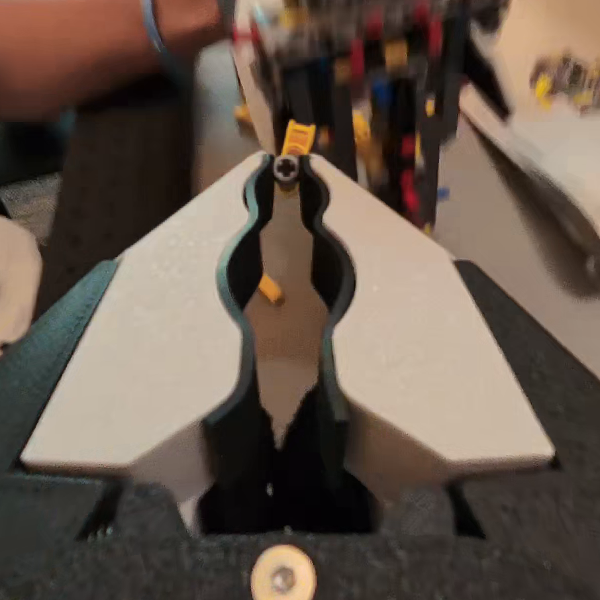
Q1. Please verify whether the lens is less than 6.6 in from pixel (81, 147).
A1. no

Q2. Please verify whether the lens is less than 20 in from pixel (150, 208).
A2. yes

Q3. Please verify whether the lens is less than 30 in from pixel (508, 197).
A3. yes

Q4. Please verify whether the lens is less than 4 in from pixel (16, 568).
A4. yes

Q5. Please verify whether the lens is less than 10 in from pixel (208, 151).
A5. no

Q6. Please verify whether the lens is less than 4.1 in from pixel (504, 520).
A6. yes

